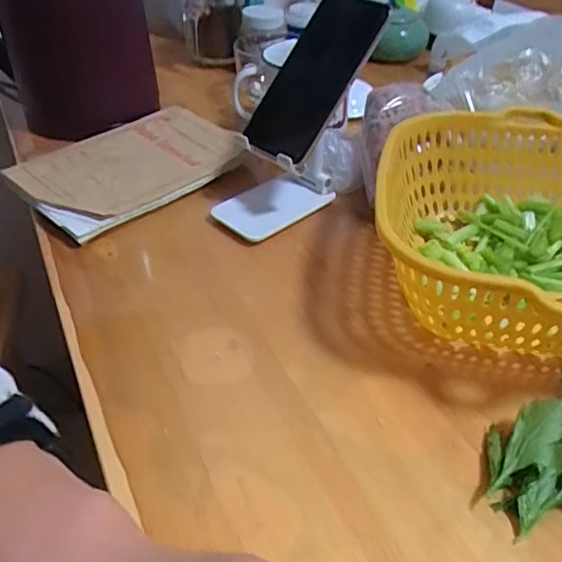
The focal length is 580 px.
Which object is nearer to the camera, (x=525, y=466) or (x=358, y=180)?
(x=525, y=466)

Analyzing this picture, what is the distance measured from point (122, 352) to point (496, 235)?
12.32 inches

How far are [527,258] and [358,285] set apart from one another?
13.6cm

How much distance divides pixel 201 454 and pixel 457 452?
154 mm

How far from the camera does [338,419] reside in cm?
36.2

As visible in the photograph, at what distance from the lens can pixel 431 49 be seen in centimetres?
81.6

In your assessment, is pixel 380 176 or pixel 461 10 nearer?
pixel 380 176

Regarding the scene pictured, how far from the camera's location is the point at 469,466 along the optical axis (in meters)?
0.335

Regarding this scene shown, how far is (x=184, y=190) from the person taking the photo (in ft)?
1.847

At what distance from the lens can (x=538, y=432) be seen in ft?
1.055

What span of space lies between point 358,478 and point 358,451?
0.058ft

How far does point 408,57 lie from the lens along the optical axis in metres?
0.908

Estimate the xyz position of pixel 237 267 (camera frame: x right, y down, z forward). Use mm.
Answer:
(-37, -12, 484)

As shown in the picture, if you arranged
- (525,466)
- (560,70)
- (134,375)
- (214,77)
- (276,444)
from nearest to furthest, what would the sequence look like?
(525,466) → (276,444) → (134,375) → (560,70) → (214,77)

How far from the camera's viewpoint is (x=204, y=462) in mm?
345

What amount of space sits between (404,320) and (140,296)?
0.208 metres

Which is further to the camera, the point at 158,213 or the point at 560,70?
the point at 560,70

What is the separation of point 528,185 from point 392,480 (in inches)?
12.23

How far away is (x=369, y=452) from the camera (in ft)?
1.128

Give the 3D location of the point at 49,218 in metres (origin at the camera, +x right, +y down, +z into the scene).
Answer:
(-0.210, -0.056, 0.530)

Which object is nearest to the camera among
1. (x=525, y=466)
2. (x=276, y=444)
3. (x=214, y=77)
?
(x=525, y=466)

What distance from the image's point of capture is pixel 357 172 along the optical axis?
55.8cm

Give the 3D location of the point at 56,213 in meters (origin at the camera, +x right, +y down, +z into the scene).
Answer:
(-0.202, -0.060, 0.525)
